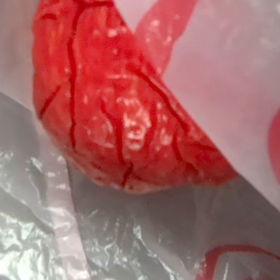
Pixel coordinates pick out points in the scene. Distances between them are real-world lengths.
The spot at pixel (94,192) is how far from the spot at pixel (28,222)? Approximately 0.026 metres.
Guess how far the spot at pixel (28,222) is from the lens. Approximately 0.143 metres.
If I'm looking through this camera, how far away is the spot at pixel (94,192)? Approximately 0.139 metres.
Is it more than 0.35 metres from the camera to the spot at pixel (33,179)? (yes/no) No.
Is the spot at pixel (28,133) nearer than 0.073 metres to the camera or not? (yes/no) No.
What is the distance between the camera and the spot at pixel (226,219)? Approximately 0.134 metres.
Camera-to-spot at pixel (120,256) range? Approximately 0.140 metres.
